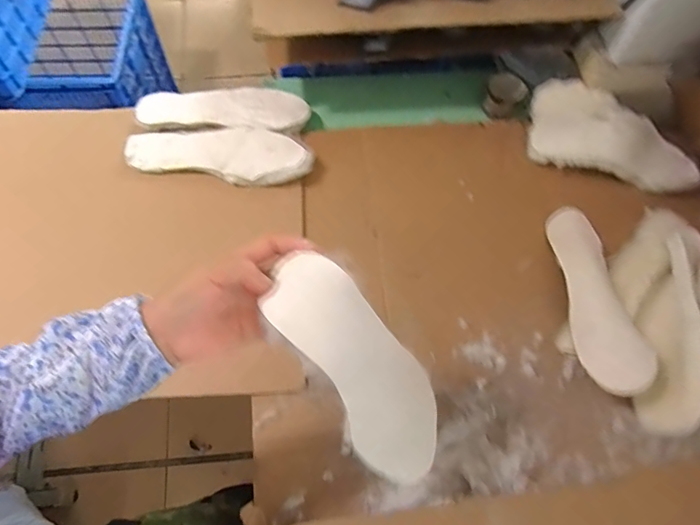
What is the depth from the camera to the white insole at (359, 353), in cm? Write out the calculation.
Opposite edges: (282, 257), (428, 473)
Actual size across the line of sight ≈ 23.2 cm
Apparent size = √((428 − 282)² + (473 − 257)²) = 261 px
Focal length ≈ 440 px
Depth = focal length × actual size ÷ apparent size = 440 × 23.2 ÷ 261 = 39.1 cm
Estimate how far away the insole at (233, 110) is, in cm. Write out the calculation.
Opposite edges: (134, 106), (310, 112)
Actual size across the line of sight ≈ 29.6 cm
Apparent size = √((310 − 134)² + (112 − 106)²) = 176 px
Depth = focal length × actual size ÷ apparent size = 440 × 29.6 ÷ 176 = 74.0 cm
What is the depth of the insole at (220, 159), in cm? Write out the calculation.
Opposite edges: (124, 156), (315, 156)
Actual size across the line of sight ≈ 29.9 cm
Apparent size = 315 − 124 = 191 px
Depth = focal length × actual size ÷ apparent size = 440 × 29.9 ÷ 191 = 68.9 cm
